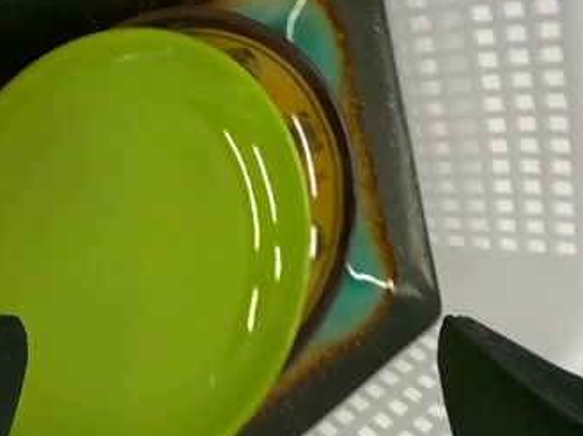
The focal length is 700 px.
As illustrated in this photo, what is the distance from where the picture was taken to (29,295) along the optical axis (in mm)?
193

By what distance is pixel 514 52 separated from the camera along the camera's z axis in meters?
0.30

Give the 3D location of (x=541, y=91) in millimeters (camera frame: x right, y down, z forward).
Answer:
(105, -53, 300)

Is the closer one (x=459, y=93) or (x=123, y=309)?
(x=123, y=309)

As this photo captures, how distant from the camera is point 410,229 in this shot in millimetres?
325

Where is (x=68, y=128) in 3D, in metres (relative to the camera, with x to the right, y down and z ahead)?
(-0.063, -0.025, 0.194)

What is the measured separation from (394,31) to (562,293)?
0.15m

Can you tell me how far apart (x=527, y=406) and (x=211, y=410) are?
14.9 centimetres

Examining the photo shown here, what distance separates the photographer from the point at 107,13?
8.44 inches

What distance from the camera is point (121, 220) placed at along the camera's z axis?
208 millimetres

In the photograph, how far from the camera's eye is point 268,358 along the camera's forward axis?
9.62 inches

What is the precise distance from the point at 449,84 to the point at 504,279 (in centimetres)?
10.0

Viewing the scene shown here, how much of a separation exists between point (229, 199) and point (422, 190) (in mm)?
152

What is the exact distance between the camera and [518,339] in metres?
0.33

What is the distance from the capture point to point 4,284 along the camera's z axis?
18.9 cm

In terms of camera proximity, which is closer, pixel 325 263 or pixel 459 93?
pixel 325 263

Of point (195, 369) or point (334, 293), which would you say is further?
point (334, 293)

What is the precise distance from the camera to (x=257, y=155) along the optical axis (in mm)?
233

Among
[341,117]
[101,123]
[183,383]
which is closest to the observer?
[101,123]

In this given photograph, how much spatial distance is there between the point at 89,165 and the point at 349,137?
122 mm

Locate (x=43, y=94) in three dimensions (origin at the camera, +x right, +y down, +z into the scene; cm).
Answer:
(-6.8, -3.4, 18.9)

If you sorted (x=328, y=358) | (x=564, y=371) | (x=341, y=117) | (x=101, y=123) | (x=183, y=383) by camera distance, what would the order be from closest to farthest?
(x=564, y=371), (x=101, y=123), (x=183, y=383), (x=341, y=117), (x=328, y=358)

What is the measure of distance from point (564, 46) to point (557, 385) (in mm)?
219
